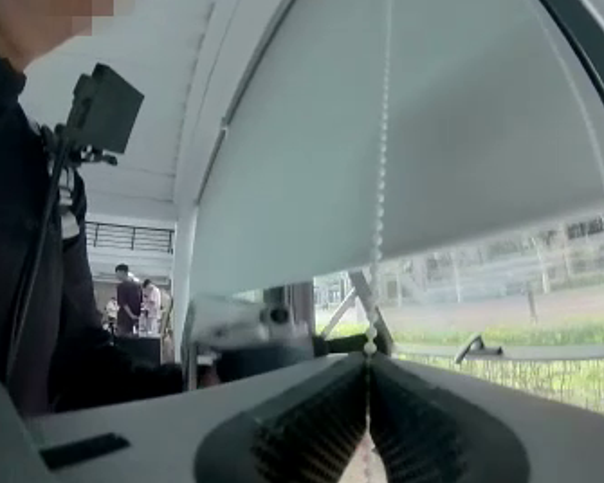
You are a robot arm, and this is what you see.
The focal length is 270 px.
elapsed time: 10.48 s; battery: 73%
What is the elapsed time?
The elapsed time is 10.48 s.
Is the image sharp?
No, it is rather soft, with motion blur in places.
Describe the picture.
A gripper with dark ridged fingers points toward a window with a partly lowered blind and a beaded chain, with a person in dark clothing at the left, more people in the background and greenery outside.
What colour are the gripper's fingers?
Black or dark grey
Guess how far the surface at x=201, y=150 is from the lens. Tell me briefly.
Around 233.4 centimeters.
